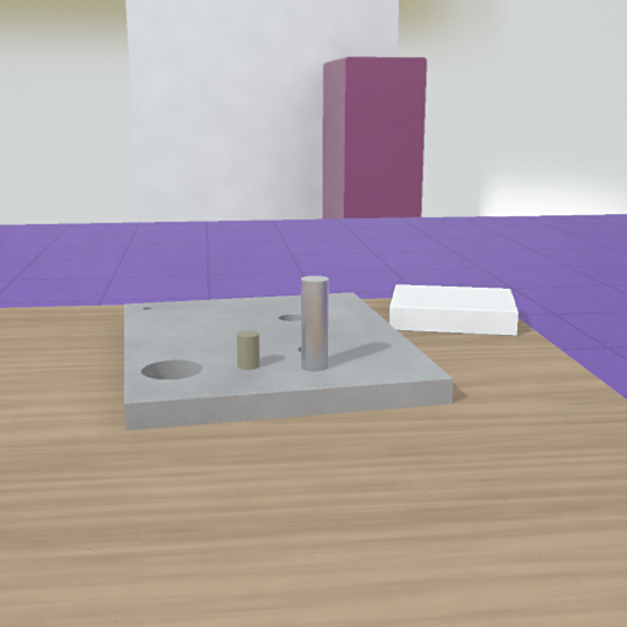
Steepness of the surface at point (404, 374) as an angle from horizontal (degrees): 0 deg
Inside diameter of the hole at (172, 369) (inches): 1 inch
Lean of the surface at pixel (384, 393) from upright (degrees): 0 deg
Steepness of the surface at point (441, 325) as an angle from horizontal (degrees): 90 deg
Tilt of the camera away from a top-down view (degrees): 75 deg
